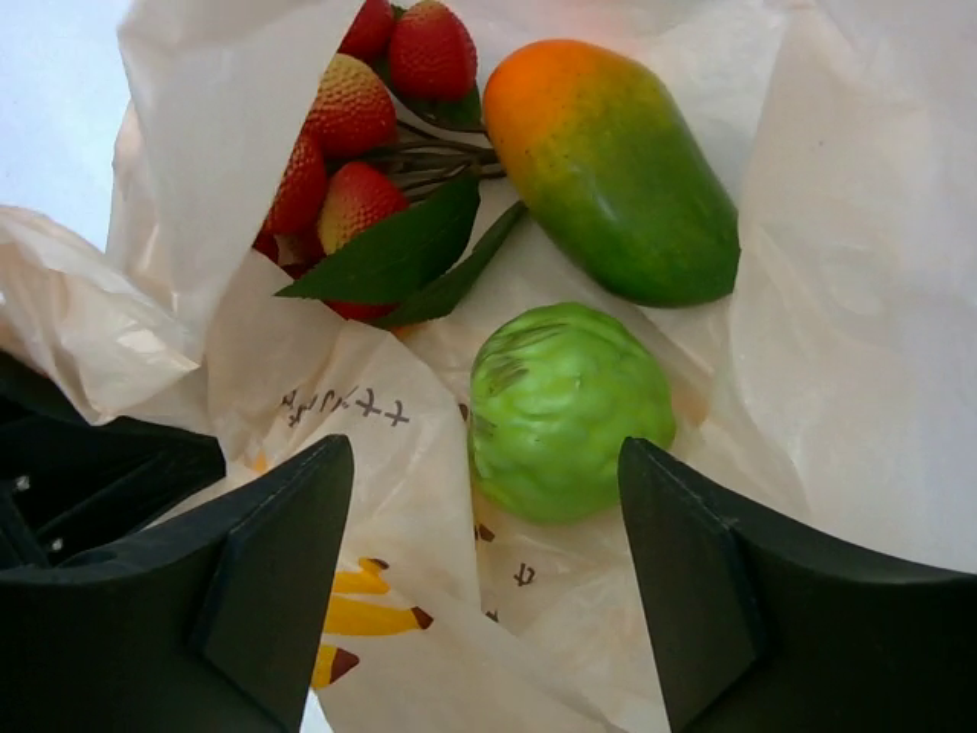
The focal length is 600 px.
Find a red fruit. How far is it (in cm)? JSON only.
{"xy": [432, 54], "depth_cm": 23.0}
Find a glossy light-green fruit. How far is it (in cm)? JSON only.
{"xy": [568, 385], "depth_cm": 19.9}
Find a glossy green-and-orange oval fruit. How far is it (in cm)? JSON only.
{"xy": [602, 156], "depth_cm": 19.9}
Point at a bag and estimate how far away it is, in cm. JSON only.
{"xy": [849, 190], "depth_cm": 23.5}
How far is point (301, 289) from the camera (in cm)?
19.3
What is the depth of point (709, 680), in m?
0.09
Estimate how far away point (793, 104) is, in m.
0.24
